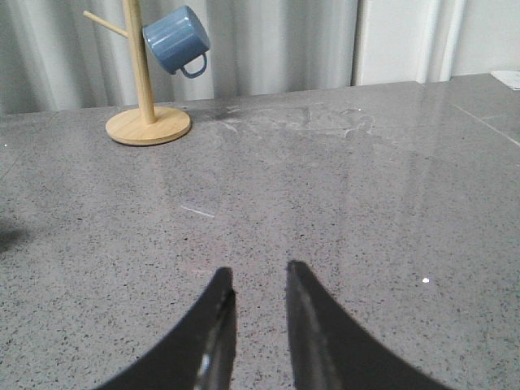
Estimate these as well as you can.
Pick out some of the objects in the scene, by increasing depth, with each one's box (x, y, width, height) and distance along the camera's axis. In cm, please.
1. blue mug: [143, 6, 67, 72]; 52.9 cm
2. wooden mug tree: [83, 0, 108, 145]; 61.2 cm

